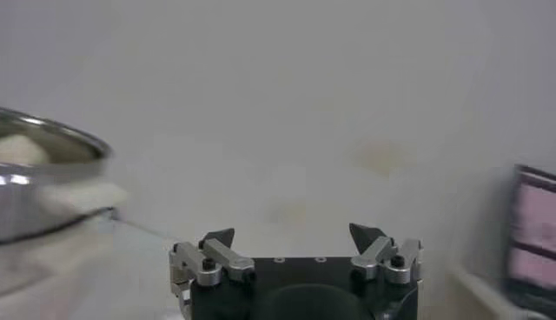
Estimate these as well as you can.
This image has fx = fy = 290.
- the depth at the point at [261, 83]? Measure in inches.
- 24.4 inches
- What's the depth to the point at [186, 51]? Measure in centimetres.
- 61.6 centimetres
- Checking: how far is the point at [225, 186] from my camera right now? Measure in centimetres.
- 64.6 centimetres
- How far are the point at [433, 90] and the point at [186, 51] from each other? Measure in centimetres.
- 53.5 centimetres
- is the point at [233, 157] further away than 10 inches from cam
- Yes
